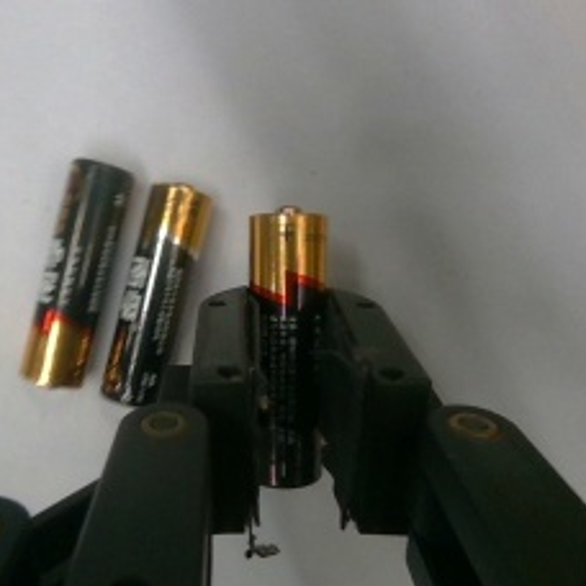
**Question:** How far does the camera sit from the battery at x=101, y=183? In centimetres, please.
**Answer:** 11.8 centimeters

**Question:** Could you tell me the width of the battery at x=101, y=183? In centimetres, please.
**Answer:** 1.3 centimeters

**Question:** how long is the thing, the battery at x=101, y=183
In centimetres, please.
**Answer:** 4.9 centimeters

